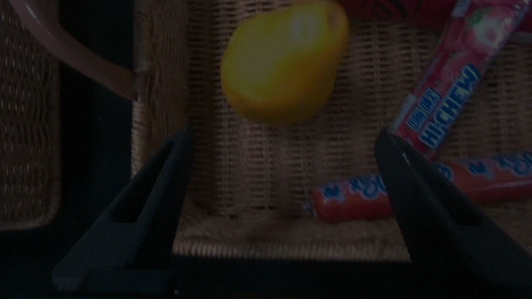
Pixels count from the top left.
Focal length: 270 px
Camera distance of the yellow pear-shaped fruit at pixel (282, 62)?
13.8 cm.
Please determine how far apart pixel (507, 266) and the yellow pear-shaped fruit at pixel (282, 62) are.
11.5 cm.
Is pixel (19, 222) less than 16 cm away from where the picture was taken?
No.
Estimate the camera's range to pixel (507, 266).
6.7 cm.
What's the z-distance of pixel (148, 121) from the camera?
15.6 cm.
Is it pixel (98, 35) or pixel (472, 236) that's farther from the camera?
Pixel (98, 35).
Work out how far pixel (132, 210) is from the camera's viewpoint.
9.2 cm.
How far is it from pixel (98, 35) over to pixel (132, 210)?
21.2 cm.
